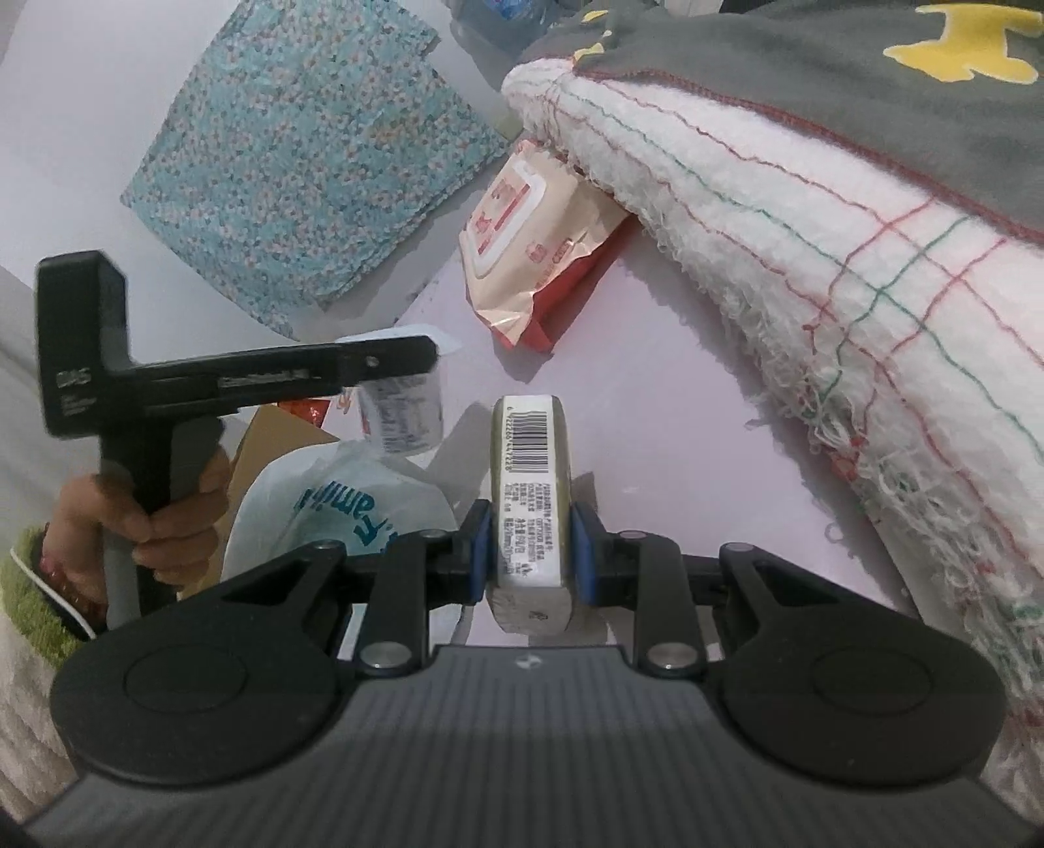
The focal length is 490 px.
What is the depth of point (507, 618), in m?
0.122
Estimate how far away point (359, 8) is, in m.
1.124
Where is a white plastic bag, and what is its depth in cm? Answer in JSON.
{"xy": [350, 493], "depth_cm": 25.9}
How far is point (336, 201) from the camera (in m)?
1.524
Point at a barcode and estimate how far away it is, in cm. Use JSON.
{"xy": [527, 428], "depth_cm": 14.5}
